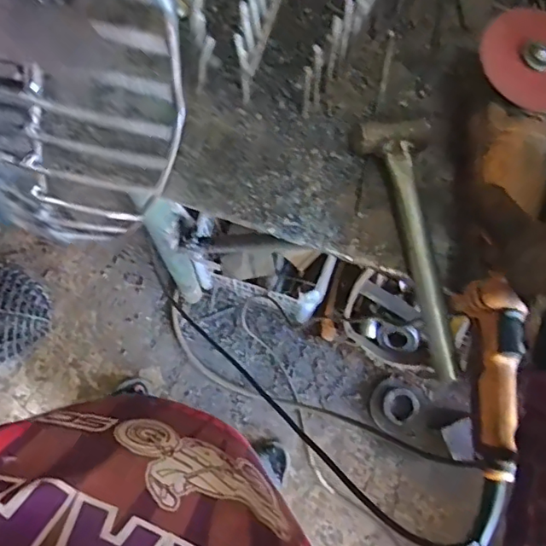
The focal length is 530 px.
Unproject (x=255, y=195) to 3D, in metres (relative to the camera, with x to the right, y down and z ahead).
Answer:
(-0.016, -0.072, 0.496)

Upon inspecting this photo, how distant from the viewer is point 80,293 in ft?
4.495

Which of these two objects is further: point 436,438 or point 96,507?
point 436,438

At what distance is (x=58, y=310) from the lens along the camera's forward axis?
136.3cm

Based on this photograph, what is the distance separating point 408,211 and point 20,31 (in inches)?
13.61

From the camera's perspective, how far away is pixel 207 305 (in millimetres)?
1348

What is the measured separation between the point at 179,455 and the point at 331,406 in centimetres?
101.0

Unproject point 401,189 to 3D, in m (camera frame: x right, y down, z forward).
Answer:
(0.118, -0.077, 0.489)

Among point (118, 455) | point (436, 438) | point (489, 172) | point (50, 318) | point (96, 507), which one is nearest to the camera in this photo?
point (96, 507)

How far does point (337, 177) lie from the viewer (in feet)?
1.681

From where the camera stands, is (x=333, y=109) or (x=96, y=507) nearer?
(x=96, y=507)

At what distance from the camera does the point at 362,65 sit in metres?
0.549

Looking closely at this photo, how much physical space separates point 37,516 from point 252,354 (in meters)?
1.084

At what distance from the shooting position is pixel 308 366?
52.50 inches

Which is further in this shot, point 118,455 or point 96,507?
point 118,455

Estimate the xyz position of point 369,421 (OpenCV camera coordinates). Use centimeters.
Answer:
(23.2, 35.7, 127.2)

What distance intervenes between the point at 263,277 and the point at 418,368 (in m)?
0.413

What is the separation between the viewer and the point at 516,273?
1.239 ft

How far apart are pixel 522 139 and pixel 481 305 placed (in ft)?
0.479

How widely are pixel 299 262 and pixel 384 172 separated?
669 mm

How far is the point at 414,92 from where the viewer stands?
0.531 metres

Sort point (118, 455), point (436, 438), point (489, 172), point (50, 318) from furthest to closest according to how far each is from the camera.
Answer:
point (50, 318)
point (436, 438)
point (489, 172)
point (118, 455)

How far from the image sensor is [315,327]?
1.344 meters
